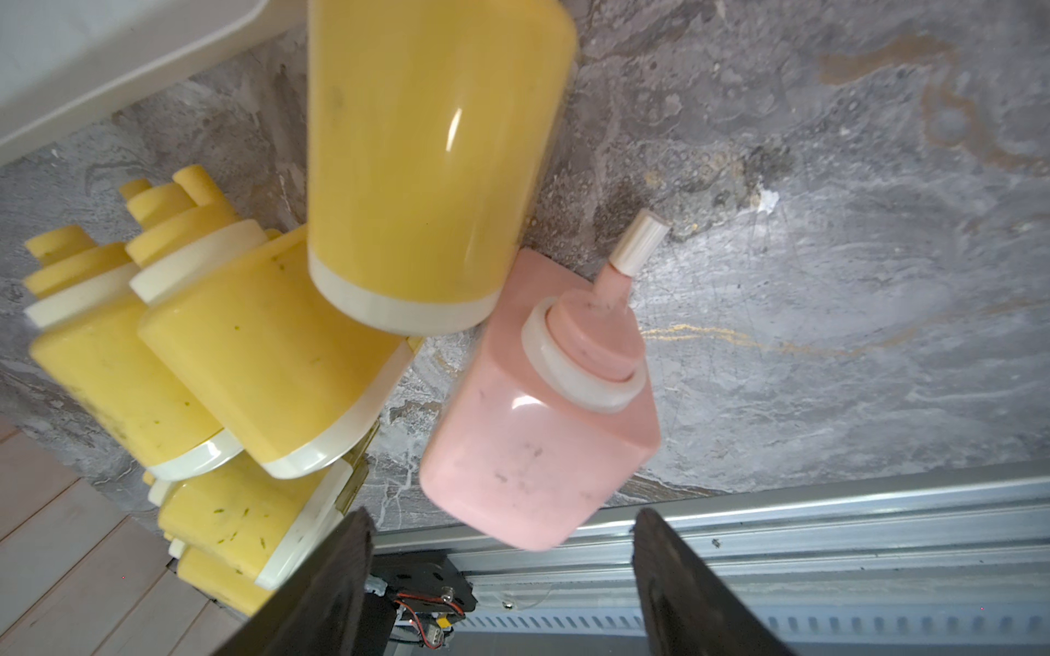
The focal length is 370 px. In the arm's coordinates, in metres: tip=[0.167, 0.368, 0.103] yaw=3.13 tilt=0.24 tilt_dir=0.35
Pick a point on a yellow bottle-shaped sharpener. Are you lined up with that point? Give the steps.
Yellow bottle-shaped sharpener: pixel (89, 349)
Going straight down, the gripper lands at: (515, 492)
Offset right in the picture ≈ -0.131 m
Offset up in the picture ≈ 0.028 m
Picture right, in the arm's axes = (cos(yaw), sin(yaw)) = (cos(3.13), sin(3.13)) = (-1.000, 0.012)
Picture up, in the arm's axes = (-sin(yaw), cos(yaw)) = (-0.012, -1.000)
Move = offset right × picture right + offset up × picture up = -0.131 × (-1.000, 0.012) + 0.028 × (-0.012, -1.000) = (0.131, -0.030) m
Goal = tip + move = (0.167, 0.368) + (0.131, -0.030) = (0.298, 0.338) m
Length of the move = √(0.131² + (-0.030)²) = 0.134 m
Lined up (within 0.02 m)? 0.134 ≥ 0.02, so no
